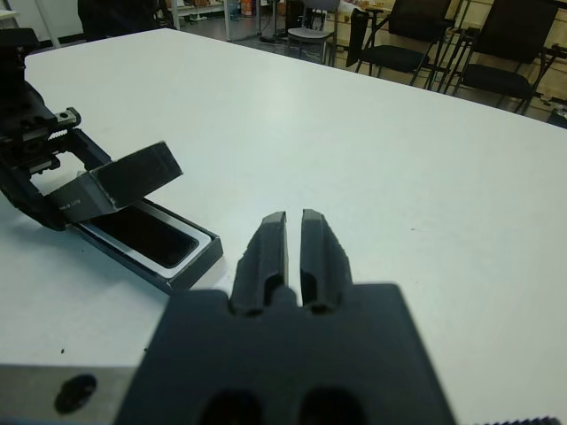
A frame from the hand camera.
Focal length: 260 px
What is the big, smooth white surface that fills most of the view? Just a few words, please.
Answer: A white tabletop
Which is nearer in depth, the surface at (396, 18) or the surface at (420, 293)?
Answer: The surface at (420, 293).
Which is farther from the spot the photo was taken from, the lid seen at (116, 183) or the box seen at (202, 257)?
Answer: The box.
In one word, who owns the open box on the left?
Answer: Unknown
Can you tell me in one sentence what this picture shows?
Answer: A dark gripper points out over a white table, where another robotic gripper at the left holds the lid of an open phone-style box, with chairs in the background.
